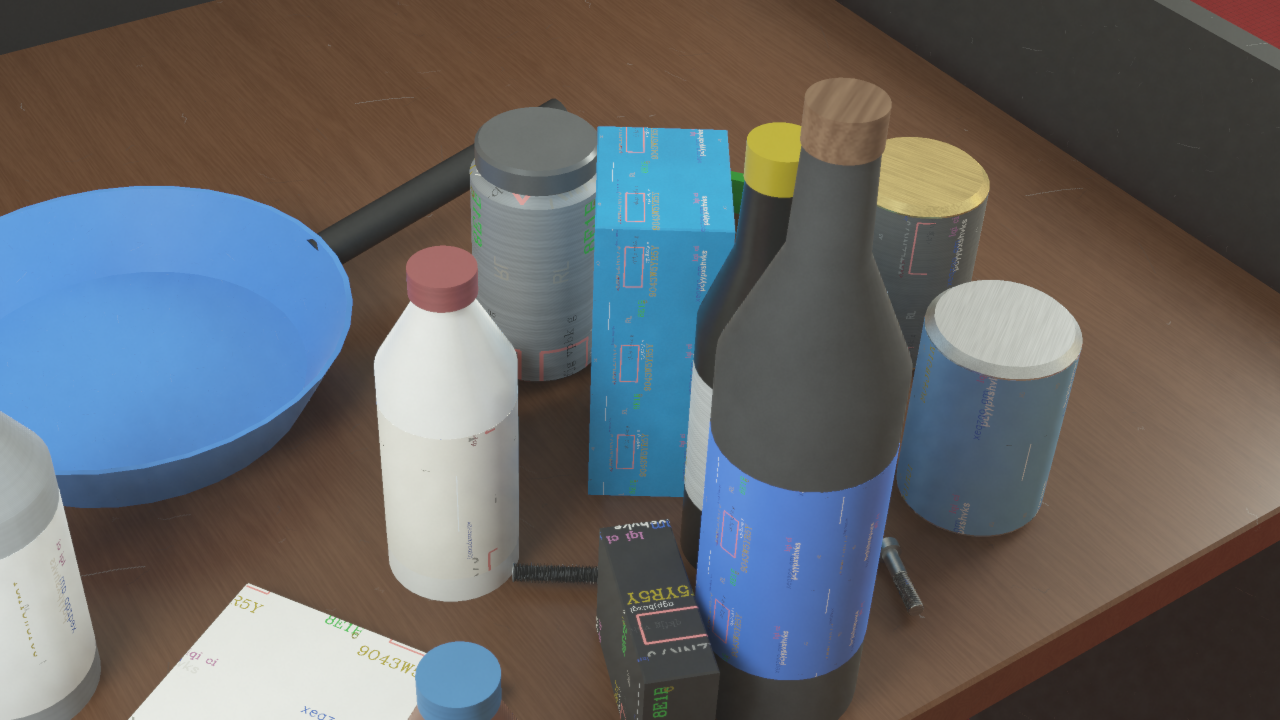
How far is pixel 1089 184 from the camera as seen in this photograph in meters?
1.111

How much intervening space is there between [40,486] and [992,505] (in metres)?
0.437

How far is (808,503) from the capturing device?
2.193ft

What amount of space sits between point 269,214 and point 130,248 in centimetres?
8.6

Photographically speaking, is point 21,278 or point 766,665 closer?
point 766,665

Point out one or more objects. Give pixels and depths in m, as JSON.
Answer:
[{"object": "jar", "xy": [537, 235], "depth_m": 0.870}, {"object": "bottle", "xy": [448, 434], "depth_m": 0.748}]

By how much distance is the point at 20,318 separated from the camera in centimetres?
95.9

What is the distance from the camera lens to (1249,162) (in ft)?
3.511

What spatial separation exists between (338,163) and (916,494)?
446 mm

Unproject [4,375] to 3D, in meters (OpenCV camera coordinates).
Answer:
(-0.337, 0.008, 0.922)

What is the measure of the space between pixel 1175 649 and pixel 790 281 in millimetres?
771

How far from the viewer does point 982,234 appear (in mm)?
1063

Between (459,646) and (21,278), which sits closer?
(459,646)

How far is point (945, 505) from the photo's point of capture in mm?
850

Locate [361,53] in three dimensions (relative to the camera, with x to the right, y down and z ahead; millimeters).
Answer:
(-193, -212, 1203)

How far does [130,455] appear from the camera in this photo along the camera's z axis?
34.56 inches

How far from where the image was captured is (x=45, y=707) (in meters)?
0.739

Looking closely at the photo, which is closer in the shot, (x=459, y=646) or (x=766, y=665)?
(x=459, y=646)
